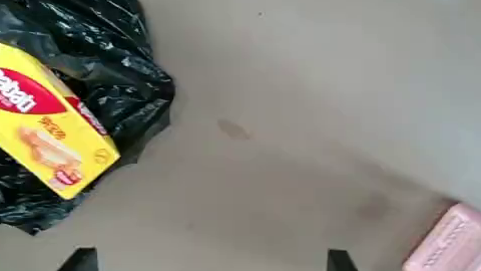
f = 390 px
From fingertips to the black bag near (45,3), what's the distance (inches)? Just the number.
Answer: 16.6
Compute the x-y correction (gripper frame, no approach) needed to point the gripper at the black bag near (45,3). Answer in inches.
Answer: 8.7 left; 6.3 up
